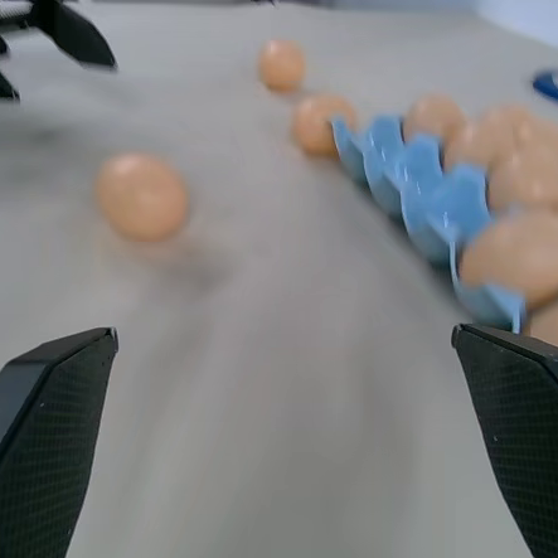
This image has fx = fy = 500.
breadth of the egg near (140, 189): 4.4 cm
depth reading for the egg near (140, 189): 24.0 cm
